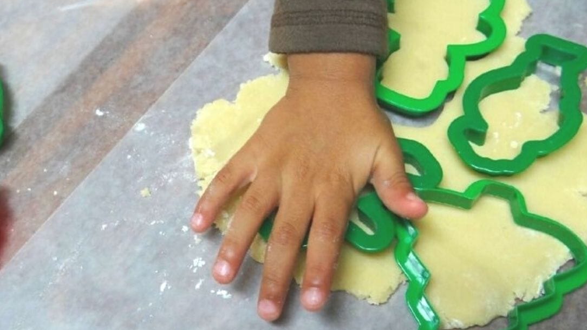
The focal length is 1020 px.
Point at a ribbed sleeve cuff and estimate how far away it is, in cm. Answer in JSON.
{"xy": [328, 32], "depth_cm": 52.3}
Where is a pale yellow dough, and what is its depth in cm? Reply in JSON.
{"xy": [447, 232], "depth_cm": 50.8}
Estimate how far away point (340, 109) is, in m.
0.517
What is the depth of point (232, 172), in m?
0.502
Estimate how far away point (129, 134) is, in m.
0.549
